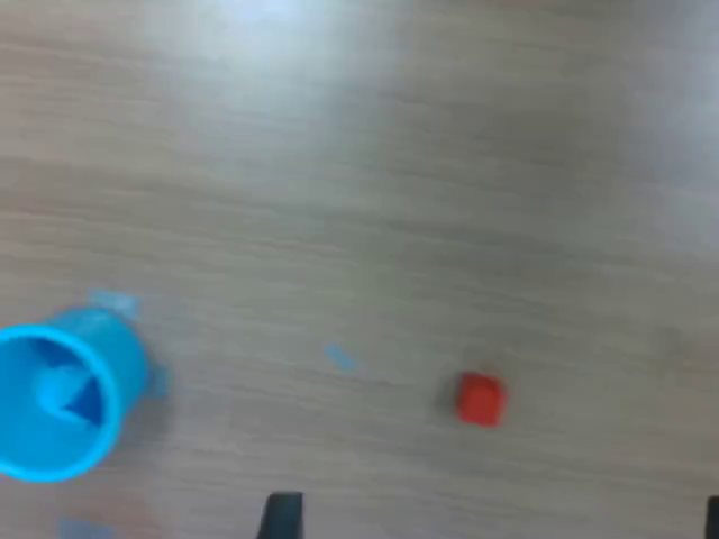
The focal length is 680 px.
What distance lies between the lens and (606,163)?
1.428ft

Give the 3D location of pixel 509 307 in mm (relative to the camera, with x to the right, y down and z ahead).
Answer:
(101, 24, 458)

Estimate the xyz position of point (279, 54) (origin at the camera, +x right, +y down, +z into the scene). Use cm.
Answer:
(-4.9, -13.5, 42.9)

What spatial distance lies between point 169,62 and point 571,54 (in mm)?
248

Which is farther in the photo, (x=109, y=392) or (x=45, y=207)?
(x=45, y=207)

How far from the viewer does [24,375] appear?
456 mm

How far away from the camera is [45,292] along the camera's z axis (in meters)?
0.470

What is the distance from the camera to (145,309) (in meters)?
0.469

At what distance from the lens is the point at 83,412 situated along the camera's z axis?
0.459m

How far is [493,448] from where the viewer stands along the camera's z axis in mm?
481

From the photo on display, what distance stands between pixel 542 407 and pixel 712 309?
127mm

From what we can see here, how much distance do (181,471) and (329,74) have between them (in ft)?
0.966

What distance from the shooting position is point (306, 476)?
0.492 metres

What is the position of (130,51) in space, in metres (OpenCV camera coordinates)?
(-0.142, -0.138, 0.432)

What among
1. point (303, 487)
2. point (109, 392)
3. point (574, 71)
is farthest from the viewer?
point (303, 487)

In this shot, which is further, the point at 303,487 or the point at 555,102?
the point at 303,487

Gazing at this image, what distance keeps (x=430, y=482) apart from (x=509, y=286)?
0.497 feet

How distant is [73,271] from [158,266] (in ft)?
0.189

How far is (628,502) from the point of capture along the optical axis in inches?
19.12

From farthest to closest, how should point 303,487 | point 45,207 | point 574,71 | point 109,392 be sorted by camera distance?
point 303,487
point 45,207
point 574,71
point 109,392

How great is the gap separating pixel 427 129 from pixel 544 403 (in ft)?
0.664

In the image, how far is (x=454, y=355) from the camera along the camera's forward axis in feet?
1.534
